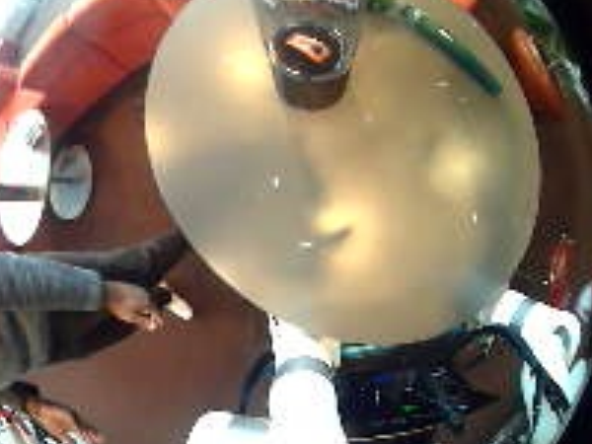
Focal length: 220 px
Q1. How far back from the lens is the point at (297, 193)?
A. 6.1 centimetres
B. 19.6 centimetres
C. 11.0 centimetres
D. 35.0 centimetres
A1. D

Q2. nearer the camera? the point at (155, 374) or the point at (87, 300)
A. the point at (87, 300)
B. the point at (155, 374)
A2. A

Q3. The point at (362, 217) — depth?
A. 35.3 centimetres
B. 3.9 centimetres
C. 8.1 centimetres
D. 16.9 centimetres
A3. A

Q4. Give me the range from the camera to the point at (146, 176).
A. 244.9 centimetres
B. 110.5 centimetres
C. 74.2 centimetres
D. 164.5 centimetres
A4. B

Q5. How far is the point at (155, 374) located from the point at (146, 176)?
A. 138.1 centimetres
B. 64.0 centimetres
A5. A

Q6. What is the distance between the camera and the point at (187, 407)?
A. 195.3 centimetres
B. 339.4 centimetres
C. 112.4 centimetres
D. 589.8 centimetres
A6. C

